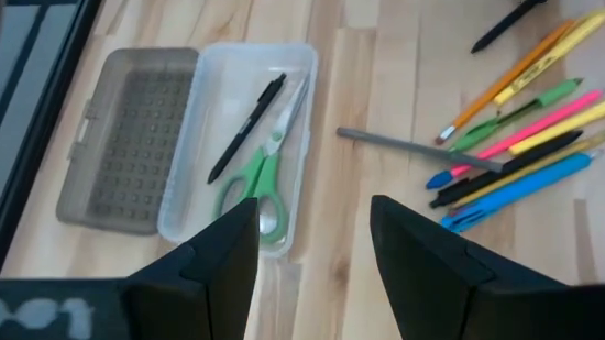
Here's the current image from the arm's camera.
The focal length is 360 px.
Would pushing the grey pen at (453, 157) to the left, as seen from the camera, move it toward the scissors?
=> yes
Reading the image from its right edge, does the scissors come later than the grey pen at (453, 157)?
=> yes
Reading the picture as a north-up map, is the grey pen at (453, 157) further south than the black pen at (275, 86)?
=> yes
